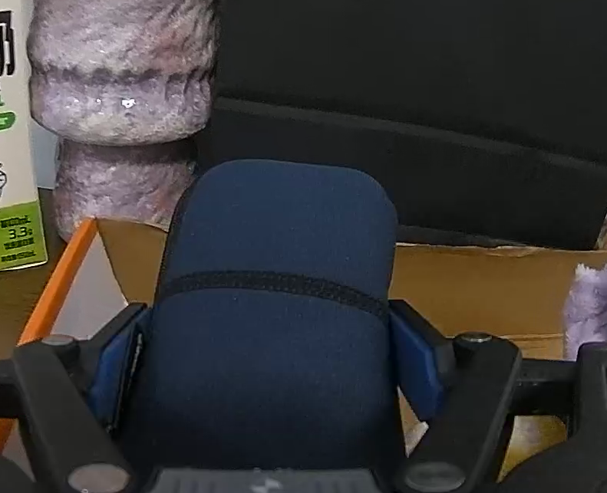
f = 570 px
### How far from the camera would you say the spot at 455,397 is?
About 8.6 cm.

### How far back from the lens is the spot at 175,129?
About 32.5 cm.

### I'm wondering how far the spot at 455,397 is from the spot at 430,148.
About 25.3 cm.

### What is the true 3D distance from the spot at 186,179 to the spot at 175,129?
About 4.6 cm.

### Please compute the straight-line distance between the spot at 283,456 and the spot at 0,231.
About 29.3 cm.

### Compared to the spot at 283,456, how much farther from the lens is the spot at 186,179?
About 25.3 cm.

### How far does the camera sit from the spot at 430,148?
About 32.1 cm.

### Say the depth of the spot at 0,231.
About 33.0 cm.

